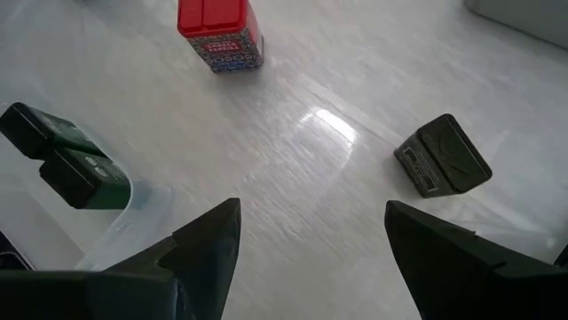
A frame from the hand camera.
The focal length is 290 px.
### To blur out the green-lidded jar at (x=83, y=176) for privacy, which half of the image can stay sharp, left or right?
right

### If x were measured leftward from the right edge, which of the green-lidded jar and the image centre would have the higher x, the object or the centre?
the object

